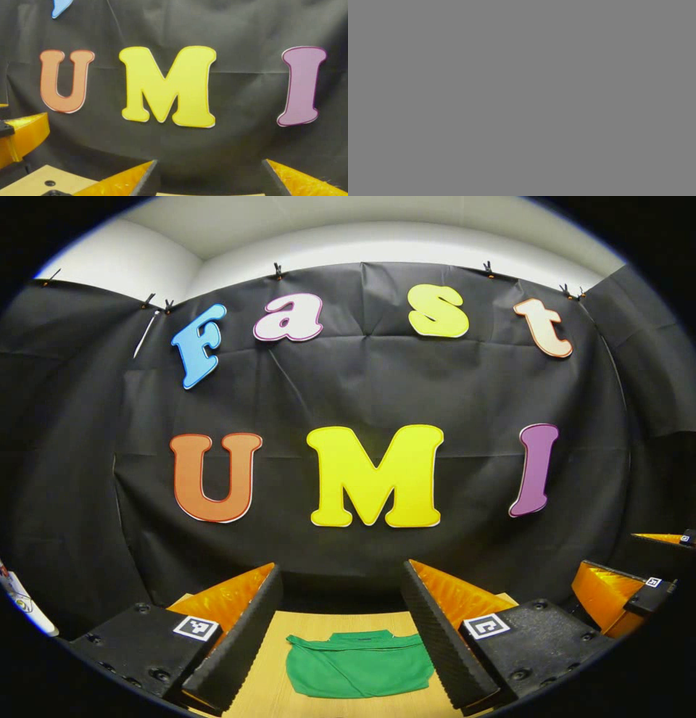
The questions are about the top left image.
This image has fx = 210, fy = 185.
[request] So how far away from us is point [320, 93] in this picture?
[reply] 549 mm
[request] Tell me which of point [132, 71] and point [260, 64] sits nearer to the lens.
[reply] point [260, 64]
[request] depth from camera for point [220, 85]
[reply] 648 mm
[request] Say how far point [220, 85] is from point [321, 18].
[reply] 474 mm
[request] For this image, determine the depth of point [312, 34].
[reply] 540 mm
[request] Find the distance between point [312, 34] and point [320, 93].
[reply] 238 mm
